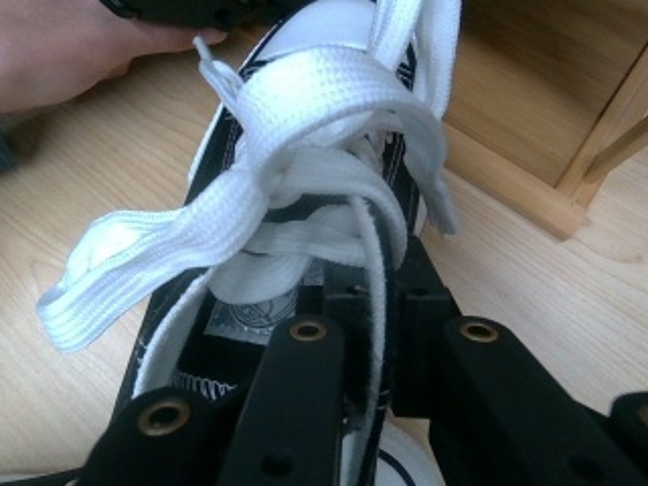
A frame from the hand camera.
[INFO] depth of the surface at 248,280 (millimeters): 117
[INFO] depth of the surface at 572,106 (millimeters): 270
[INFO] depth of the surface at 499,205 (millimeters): 257
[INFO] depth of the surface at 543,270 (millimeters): 247
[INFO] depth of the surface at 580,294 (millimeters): 243
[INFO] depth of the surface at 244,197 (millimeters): 85
